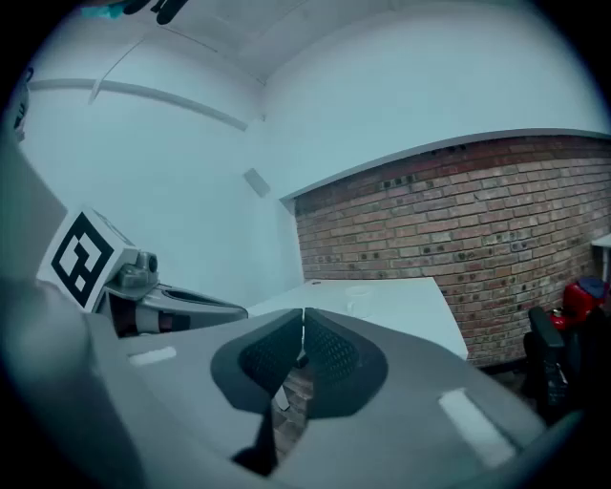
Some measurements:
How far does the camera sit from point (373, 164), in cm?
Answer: The camera is 71.9 centimeters from point (373, 164).
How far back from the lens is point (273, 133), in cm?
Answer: About 111.8 centimeters.
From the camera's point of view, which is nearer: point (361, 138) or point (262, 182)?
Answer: Point (361, 138) sits closer.
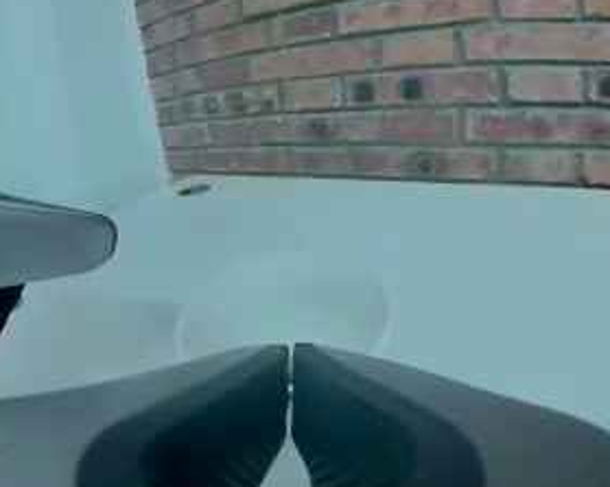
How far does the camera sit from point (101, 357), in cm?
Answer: The camera is 27.0 centimeters from point (101, 357).
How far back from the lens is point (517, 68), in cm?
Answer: About 37.3 centimeters.
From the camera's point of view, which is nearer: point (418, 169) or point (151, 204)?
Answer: Point (418, 169) sits closer.
